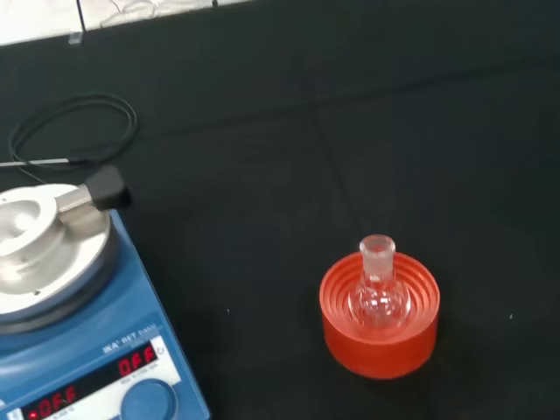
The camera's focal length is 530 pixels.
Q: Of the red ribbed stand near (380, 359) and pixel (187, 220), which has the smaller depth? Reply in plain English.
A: Looks like the red ribbed stand near (380, 359).
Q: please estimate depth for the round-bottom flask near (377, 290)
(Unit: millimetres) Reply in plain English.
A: Roughly 417 mm.
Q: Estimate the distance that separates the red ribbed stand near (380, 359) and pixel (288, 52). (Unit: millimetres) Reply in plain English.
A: Roughly 522 mm in a straight line.
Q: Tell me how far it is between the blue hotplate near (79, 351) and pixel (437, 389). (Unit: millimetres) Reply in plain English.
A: roughly 279 mm
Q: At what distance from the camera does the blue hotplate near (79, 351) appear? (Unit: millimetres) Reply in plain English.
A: Close to 415 mm.
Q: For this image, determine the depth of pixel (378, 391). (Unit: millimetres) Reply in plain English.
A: 424 mm or so.
